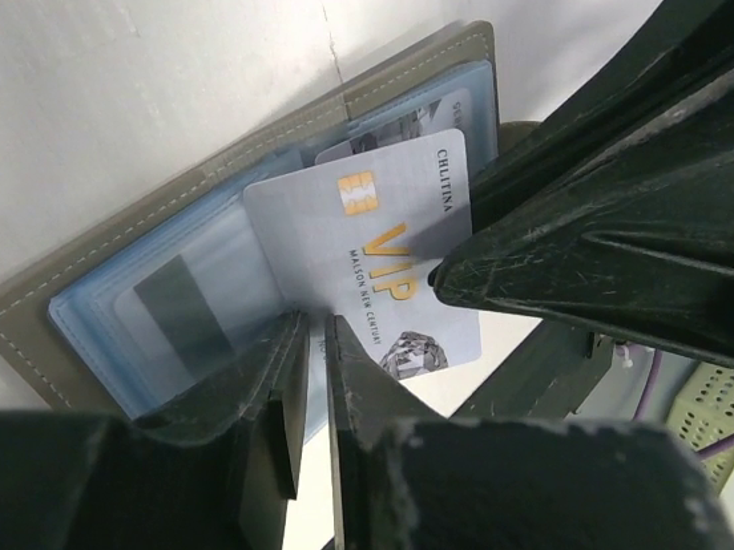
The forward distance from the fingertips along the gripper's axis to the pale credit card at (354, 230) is 1.5 centimetres.
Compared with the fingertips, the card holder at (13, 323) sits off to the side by 6.3 centimetres left.
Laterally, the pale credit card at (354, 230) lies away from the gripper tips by 1.1 centimetres right.
